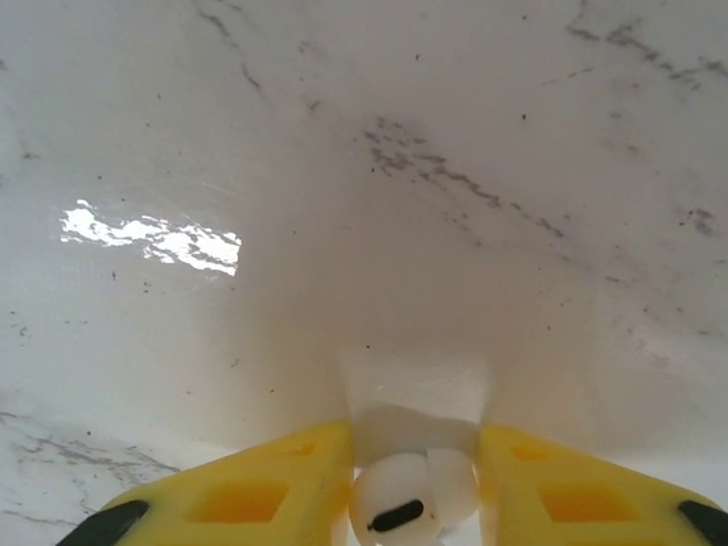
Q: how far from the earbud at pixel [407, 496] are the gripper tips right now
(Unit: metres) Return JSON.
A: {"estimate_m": 0.010}
